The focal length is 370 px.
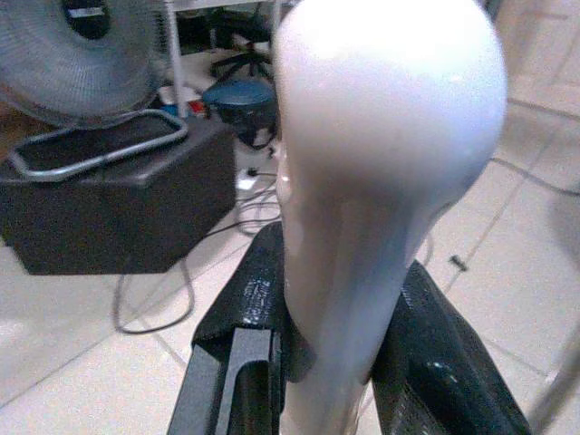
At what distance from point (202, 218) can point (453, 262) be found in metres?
0.730

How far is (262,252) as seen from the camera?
0.235 feet

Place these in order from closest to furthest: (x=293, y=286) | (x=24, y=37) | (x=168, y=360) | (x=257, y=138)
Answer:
(x=293, y=286)
(x=24, y=37)
(x=168, y=360)
(x=257, y=138)

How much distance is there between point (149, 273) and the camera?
0.959 meters

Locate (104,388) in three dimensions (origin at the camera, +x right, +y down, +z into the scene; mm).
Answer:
(-376, 339, 737)

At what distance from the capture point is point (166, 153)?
88.9cm

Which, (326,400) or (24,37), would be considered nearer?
(326,400)

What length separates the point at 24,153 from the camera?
82.9 cm

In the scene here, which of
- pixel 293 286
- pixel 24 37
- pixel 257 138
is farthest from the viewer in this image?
pixel 257 138

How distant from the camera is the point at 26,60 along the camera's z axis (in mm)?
670

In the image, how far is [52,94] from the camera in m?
0.718

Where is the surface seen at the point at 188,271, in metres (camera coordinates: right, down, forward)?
(-0.276, 0.140, 0.975)

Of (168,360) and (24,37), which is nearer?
(24,37)

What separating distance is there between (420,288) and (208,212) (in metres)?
1.037

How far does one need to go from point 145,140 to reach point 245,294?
933 mm

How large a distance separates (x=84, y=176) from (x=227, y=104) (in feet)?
1.688

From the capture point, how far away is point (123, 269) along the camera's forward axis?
941mm

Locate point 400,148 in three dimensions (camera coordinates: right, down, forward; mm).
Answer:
(16, -10, 54)

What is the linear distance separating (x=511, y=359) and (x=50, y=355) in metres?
1.001

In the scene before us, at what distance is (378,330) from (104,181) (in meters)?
0.853

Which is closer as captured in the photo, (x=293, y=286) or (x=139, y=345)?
(x=293, y=286)

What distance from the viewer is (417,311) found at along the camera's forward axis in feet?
0.203

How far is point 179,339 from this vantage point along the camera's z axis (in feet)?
2.718
